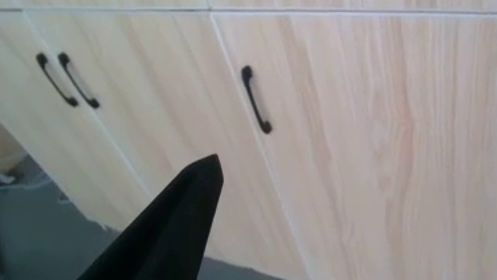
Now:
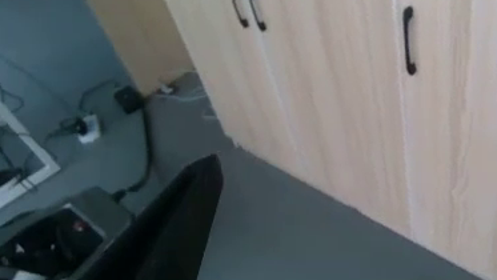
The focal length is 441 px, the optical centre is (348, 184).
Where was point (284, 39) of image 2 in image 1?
[122, 113]
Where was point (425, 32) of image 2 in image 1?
[270, 89]
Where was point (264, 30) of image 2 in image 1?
[97, 106]
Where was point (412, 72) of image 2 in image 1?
[267, 130]
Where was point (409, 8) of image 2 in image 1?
[247, 68]
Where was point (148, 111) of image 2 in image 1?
out of view
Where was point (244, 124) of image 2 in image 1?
[105, 206]
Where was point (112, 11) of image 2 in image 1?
out of view
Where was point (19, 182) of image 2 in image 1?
out of view
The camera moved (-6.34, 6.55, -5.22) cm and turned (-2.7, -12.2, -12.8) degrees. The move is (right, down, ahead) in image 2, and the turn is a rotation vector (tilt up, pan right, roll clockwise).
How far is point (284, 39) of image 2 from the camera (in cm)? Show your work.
Same point in image 1: (122, 113)
Lens distortion: small
Corrected for the turn = (122, 113) rotated by (2.7, 12.2, 12.8) degrees = (249, 62)
Disparity in x = 249 - 284 = -35 px
Pixels from centre = 249 - 348 = -99 px
Depth = (focal length * move right - pixels from centre * move ahead) / disparity = (441 * (-6.34) - (-99) * (-5.22)) / (-35) = (-2795.94 - 516.78) / (-35) = -3312.72 / (-35) = 94.6 cm
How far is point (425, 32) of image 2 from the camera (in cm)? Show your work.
Same point in image 1: (270, 89)
Lens distortion: small
Corrected for the turn = (270, 89) rotated by (2.7, 12.2, 12.8) degrees = (389, 64)
Disparity in x = 389 - 425 = -36 px
Pixels from centre = 389 - 348 = 41 px
Depth = (focal length * move right - pixels from centre * move ahead) / disparity = (441 * (-6.34) - 41 * (-5.22)) / (-36) = (-2795.94 - (-214.02)) / (-36) = -2581.92 / (-36) = 71.7 cm
